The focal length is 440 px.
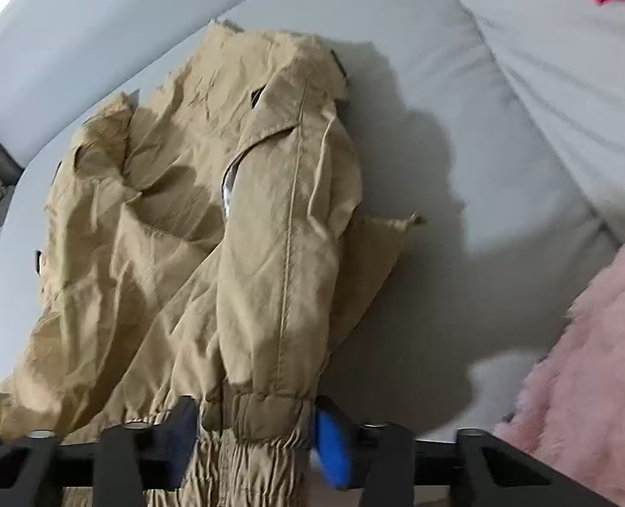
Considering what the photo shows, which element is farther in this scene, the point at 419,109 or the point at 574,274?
the point at 419,109

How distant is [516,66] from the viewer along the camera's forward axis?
0.809 feet

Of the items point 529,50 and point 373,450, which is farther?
point 529,50

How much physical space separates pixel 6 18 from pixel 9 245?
397 mm

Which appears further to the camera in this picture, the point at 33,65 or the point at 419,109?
the point at 33,65

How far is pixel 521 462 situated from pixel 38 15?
792mm

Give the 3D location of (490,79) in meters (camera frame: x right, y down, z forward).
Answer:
(0.118, -0.115, 0.262)

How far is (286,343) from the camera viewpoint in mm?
134

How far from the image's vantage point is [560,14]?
0.214 meters

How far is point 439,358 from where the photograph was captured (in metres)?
0.196

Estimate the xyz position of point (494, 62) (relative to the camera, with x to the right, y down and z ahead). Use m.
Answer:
(0.126, -0.130, 0.267)

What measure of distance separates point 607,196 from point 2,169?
3.143 ft

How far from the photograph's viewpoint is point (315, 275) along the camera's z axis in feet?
0.478

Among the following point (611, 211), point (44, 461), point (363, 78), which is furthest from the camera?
point (363, 78)

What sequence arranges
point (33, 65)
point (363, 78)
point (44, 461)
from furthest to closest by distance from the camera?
point (33, 65)
point (363, 78)
point (44, 461)

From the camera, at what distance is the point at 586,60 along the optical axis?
199mm

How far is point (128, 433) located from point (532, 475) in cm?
8.2

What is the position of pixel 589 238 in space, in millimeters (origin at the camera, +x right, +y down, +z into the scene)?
(130, -10, 181)

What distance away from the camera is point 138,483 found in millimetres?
64

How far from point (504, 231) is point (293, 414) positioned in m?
0.142

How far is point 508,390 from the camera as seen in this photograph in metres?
0.174

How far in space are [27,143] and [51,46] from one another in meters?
0.232

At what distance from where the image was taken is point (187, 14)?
1.879 feet
